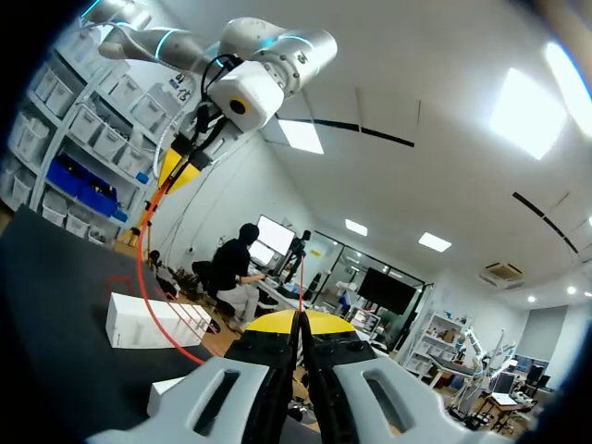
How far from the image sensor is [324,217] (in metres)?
5.70

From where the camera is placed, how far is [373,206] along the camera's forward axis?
11.038ft

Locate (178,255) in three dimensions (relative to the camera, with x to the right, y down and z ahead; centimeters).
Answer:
(-184.8, 44.9, 252.3)

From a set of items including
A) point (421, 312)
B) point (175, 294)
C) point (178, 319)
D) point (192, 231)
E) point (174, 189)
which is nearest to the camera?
point (174, 189)

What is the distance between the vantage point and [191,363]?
0.34m

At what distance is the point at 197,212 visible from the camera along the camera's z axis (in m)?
2.59

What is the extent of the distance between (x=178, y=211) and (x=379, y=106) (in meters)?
2.69

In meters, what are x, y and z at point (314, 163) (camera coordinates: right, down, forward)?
(0.218, -1.046, 3.129)

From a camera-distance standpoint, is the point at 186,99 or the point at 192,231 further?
the point at 192,231

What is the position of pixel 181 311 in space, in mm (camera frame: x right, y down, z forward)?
(-297, 212, 387)

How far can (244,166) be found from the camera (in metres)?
3.05

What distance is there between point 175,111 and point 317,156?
214.6cm

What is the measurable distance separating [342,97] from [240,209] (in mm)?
2549

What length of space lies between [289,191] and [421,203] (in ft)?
9.76

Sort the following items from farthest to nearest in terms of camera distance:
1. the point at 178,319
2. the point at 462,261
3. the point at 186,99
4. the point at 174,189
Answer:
the point at 462,261 > the point at 186,99 > the point at 178,319 > the point at 174,189

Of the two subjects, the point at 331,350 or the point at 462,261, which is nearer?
the point at 331,350

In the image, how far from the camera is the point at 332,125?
6.672ft

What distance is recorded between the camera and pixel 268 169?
3.61 m

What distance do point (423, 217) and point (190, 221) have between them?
3.55m

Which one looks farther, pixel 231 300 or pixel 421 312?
pixel 421 312

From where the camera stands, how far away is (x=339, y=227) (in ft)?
18.68

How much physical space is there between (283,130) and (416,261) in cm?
439.1

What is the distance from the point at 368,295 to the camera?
2026 mm
